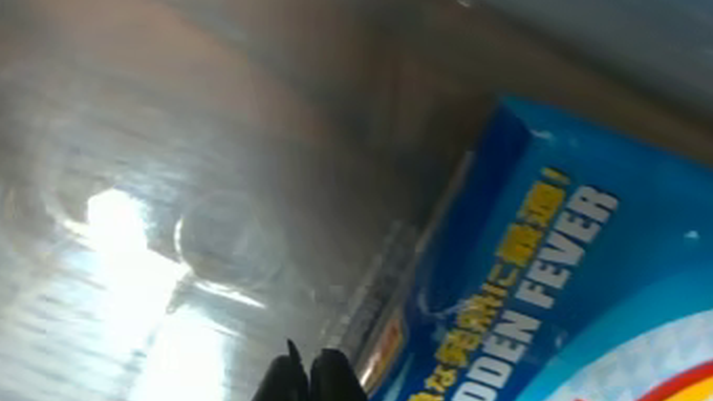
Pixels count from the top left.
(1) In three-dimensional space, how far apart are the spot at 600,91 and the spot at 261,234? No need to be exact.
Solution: Approximately 69mm.
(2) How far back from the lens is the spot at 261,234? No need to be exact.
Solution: Approximately 132mm.
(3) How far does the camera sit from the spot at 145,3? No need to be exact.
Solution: Approximately 120mm.
